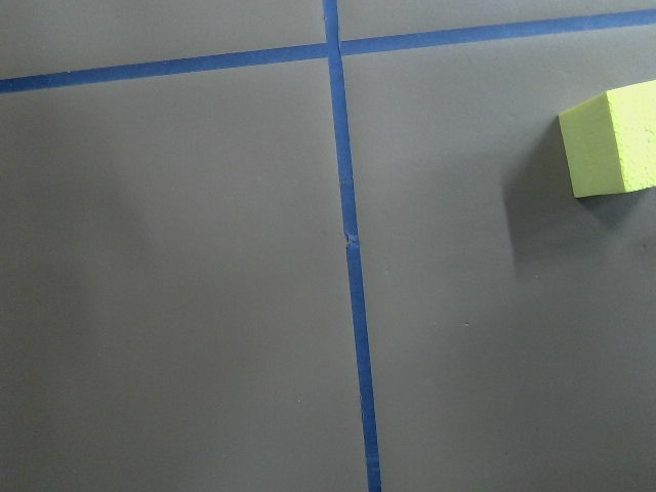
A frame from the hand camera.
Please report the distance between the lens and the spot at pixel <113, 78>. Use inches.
About 13.1 inches from the camera.
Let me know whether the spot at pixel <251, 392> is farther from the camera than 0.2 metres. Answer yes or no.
Yes.
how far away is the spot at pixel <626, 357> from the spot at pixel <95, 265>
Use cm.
Looks like 38.8 centimetres.
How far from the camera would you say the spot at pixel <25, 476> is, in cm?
35.5 centimetres.
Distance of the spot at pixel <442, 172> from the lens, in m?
The spot at pixel <442, 172> sits about 0.335 metres away.
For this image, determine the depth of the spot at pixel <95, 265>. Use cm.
The camera is 34.2 centimetres from the spot at pixel <95, 265>.
